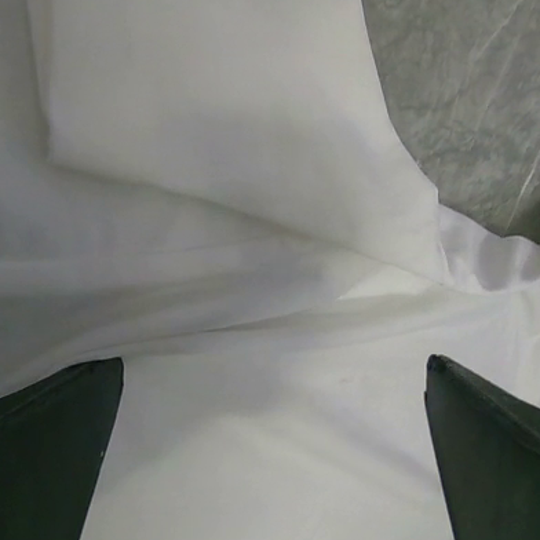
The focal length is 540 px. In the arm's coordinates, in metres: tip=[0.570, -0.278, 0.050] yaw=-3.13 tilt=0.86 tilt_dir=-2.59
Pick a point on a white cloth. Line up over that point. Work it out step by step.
White cloth: at (278, 306)
Spot straight below the gripper: (203, 324)
Gap right in the image ≈ 0.032 m
Gap up in the image ≈ -0.005 m (as if seen from straight overhead; perspective puts the point's pixel above the landing spot)
Image right, in the arm's axes = (cos(yaw), sin(yaw)) = (cos(-3.13), sin(-3.13)) = (-1.000, -0.012)
Image up, in the arm's axes = (-sin(yaw), cos(yaw)) = (0.012, -1.000)
Move = gap right * image right + gap up * image up = 0.032 * (-1.000, -0.012) + (-0.005) * (0.012, -1.000) = (-0.032, 0.005) m
Goal = tip + move = (0.570, -0.278) + (-0.032, 0.005) = (0.538, -0.273) m
Length of the move = sqrt((-0.032)^2 + 0.005^2) = 0.032 m
Lined up to begin with (within 0.02 m)? 0.032 >= 0.02, so no
